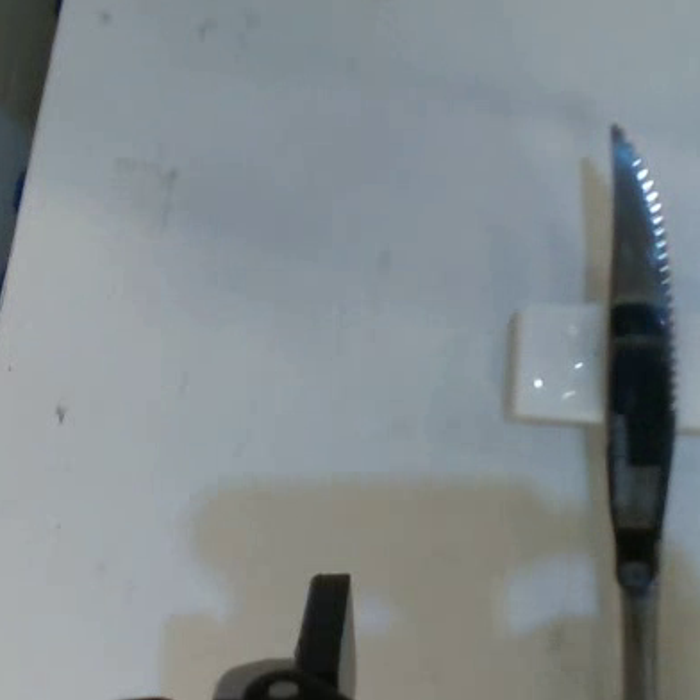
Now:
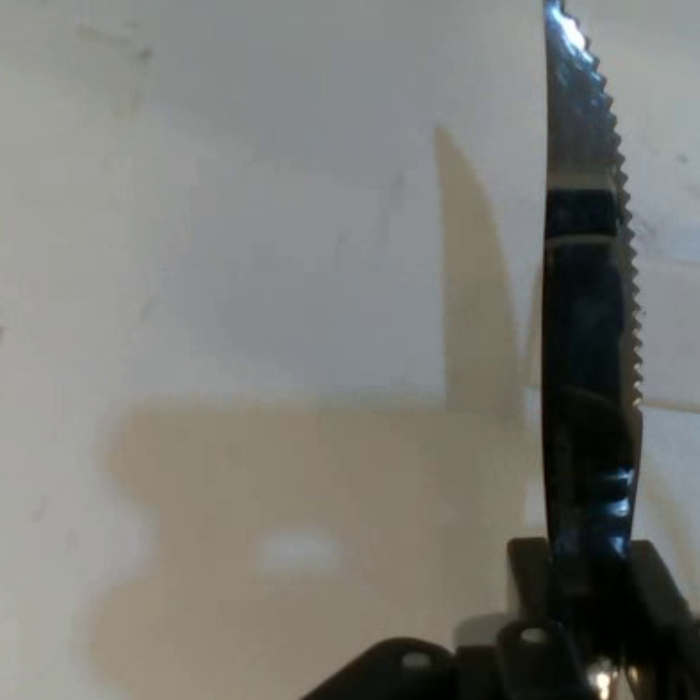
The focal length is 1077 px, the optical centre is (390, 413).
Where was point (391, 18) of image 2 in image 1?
[371, 128]
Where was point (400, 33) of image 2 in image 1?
[379, 139]
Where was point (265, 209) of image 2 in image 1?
[279, 293]
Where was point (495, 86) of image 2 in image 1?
[461, 175]
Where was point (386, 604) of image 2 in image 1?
[407, 620]
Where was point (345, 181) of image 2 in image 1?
[344, 264]
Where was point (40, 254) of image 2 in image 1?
[97, 347]
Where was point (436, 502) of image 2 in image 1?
[442, 528]
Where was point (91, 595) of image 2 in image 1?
[158, 631]
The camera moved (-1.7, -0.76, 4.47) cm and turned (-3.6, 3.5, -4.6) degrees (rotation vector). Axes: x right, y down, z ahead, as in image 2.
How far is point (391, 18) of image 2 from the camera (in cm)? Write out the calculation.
In image 1: (371, 128)
Lens distortion: small
Without the rotation = (371, 128) rotated by (3.6, -3.5, 4.6) degrees = (330, 50)
Disparity in x = 330 - 391 = -61 px
Pixels from centre = 330 - 390 = -60 px
Depth = (focal length * move right - pixels from centre * move ahead) / disparity = (1077 * (-1.7) - (-60) * 4.47) / (-61) = (-1830.9 - (-268.2)) / (-61) = -1562.7 / (-61) = 25.6 cm
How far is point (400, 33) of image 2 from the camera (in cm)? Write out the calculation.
In image 1: (379, 139)
Lens distortion: small
Without the rotation = (379, 139) rotated by (3.6, -3.5, 4.6) degrees = (338, 62)
Disparity in x = 338 - 400 = -62 px
Pixels from centre = 338 - 390 = -52 px
Depth = (focal length * move right - pixels from centre * move ahead) / disparity = (1077 * (-1.7) - (-52) * 4.47) / (-62) = (-1830.9 - (-232.44)) / (-62) = -1598.46 / (-62) = 25.8 cm
